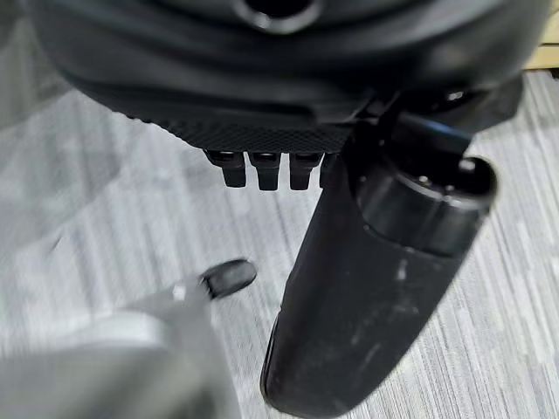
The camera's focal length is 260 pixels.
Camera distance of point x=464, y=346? Approx. 74.4 centimetres.
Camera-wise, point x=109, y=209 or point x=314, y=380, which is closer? Point x=314, y=380.
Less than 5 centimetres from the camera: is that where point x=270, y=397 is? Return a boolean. False
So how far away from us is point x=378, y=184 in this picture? Approx. 4.8 centimetres.
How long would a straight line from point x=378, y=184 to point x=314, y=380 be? Approx. 5.8 centimetres.
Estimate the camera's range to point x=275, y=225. Approx. 65.1 centimetres.
